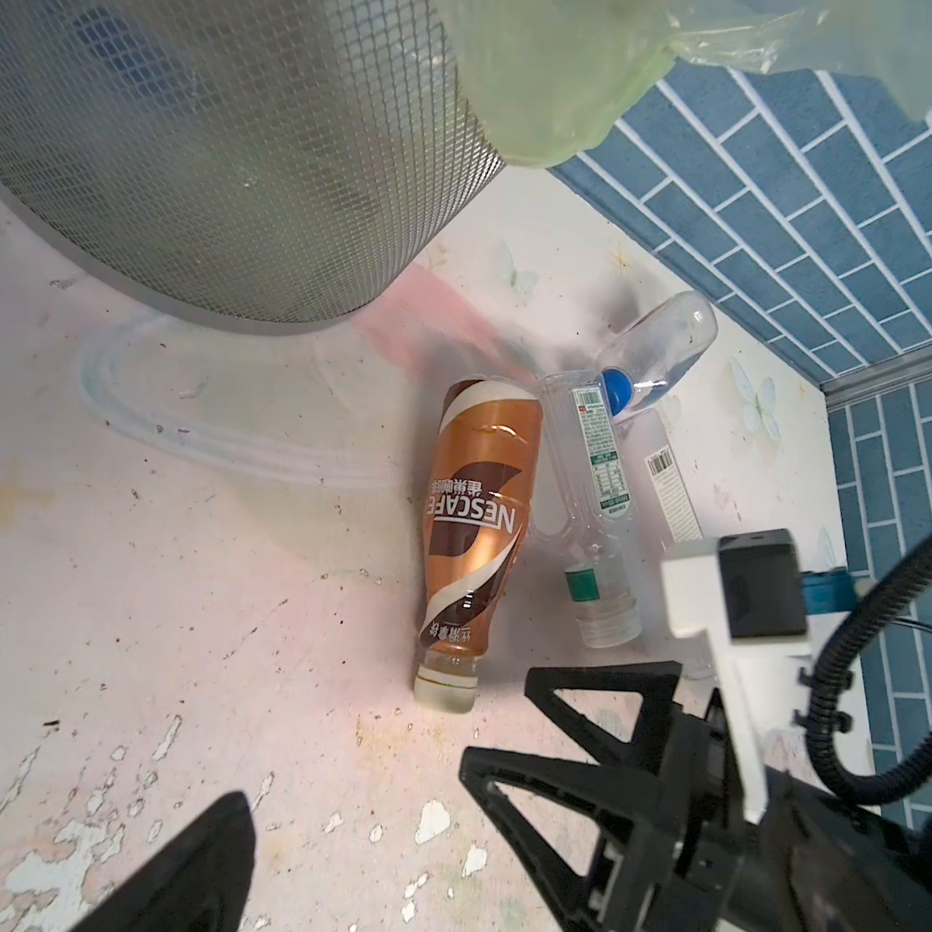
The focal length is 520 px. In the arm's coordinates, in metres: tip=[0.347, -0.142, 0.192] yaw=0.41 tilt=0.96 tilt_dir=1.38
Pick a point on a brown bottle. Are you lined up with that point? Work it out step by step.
Brown bottle: pixel (482, 474)
Spot straight below the gripper: (235, 730)
Offset right in the image ~ 0.087 m
Offset up in the image ~ 0.113 m
Image right, in the arm's axes = (cos(yaw), sin(yaw)) = (cos(0.41), sin(0.41)) = (0.917, 0.399)
Image up, in the arm's axes = (-sin(yaw), cos(yaw)) = (-0.399, 0.917)
Move = offset right * image right + offset up * image up = 0.087 * (0.917, 0.399) + 0.113 * (-0.399, 0.917) = (0.035, 0.138) m
New position = tip + move = (0.347, -0.142) + (0.035, 0.138) = (0.382, -0.004) m
Length of the move = sqrt(0.035**2 + 0.138**2) = 0.142 m
Lined up (within 0.02 m)? 0.142 >= 0.02, so no
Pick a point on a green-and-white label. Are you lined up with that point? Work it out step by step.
Green-and-white label: pixel (612, 493)
Spot straight below the gripper: (235, 730)
Offset right in the image ~ 0.184 m
Offset up in the image ~ 0.120 m
Image right, in the arm's axes = (cos(yaw), sin(yaw)) = (cos(0.41), sin(0.41)) = (0.917, 0.399)
Image up, in the arm's axes = (-sin(yaw), cos(yaw)) = (-0.399, 0.917)
Move = offset right * image right + offset up * image up = 0.184 * (0.917, 0.399) + 0.120 * (-0.399, 0.917) = (0.121, 0.183) m
New position = tip + move = (0.347, -0.142) + (0.121, 0.183) = (0.468, 0.041) m
Length of the move = sqrt(0.121**2 + 0.183**2) = 0.219 m
Lined up (within 0.02 m)? 0.219 >= 0.02, so no
